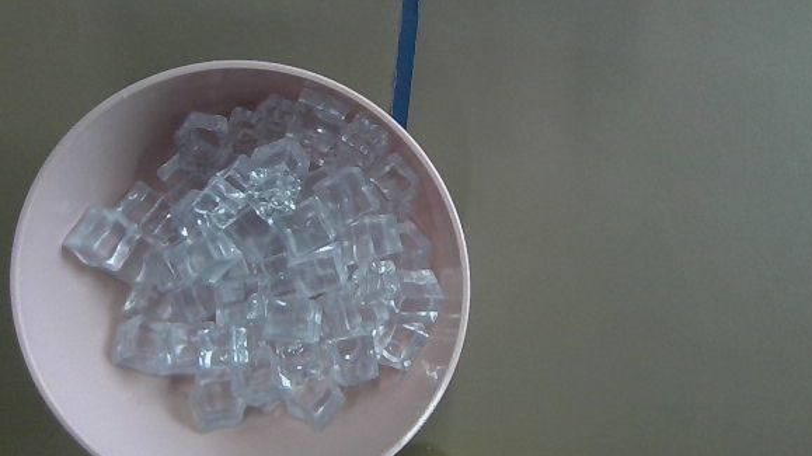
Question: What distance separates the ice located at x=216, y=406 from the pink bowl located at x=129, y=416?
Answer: 4.1 centimeters

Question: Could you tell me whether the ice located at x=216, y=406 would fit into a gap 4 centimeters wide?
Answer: yes

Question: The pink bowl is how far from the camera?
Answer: 31.7 centimeters

